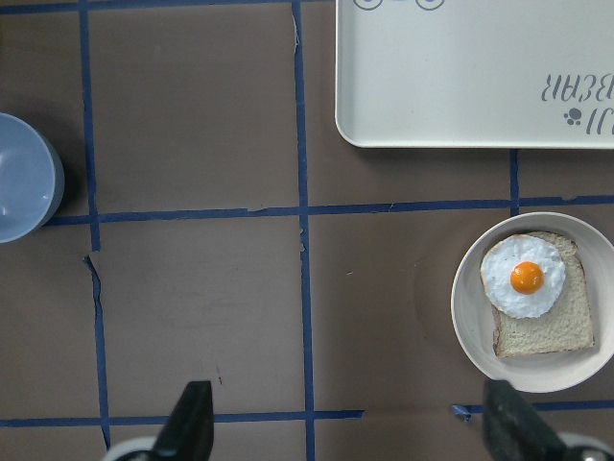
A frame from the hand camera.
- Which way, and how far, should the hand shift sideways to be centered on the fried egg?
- About 218 mm right, I think.
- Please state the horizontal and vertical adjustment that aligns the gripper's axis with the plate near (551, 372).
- It's 262 mm right and 137 mm down.
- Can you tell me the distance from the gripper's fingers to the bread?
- Close to 433 mm.
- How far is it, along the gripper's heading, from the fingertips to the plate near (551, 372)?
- Approx. 330 mm.
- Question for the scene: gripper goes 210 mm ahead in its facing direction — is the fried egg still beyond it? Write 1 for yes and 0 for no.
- 1
